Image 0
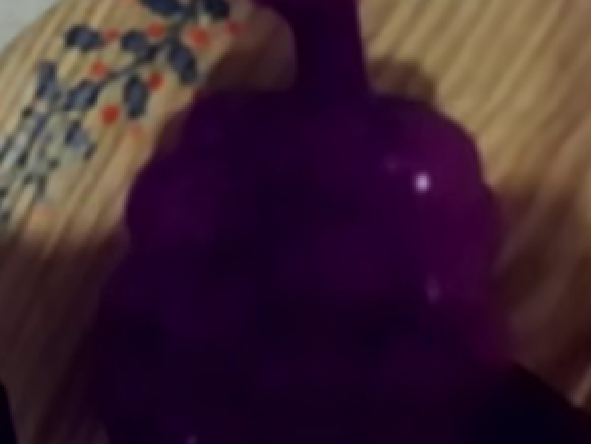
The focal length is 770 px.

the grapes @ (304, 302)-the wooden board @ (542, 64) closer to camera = the grapes
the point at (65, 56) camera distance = 0.141 meters
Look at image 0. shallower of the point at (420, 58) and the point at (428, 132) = the point at (428, 132)
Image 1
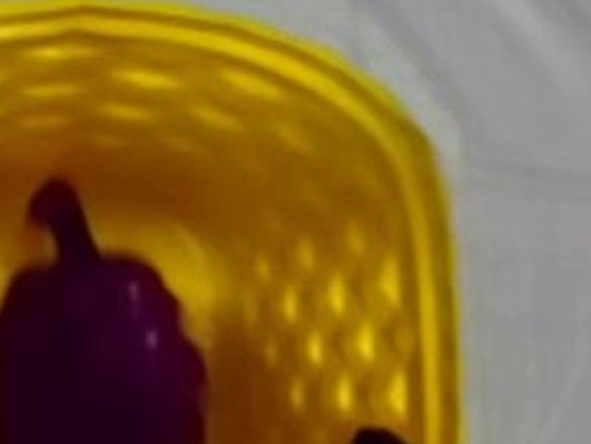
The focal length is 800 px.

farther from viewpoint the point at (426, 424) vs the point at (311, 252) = the point at (311, 252)
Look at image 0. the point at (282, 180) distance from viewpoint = 0.107 meters
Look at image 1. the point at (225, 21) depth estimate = 0.195 meters
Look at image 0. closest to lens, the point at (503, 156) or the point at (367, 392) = the point at (367, 392)
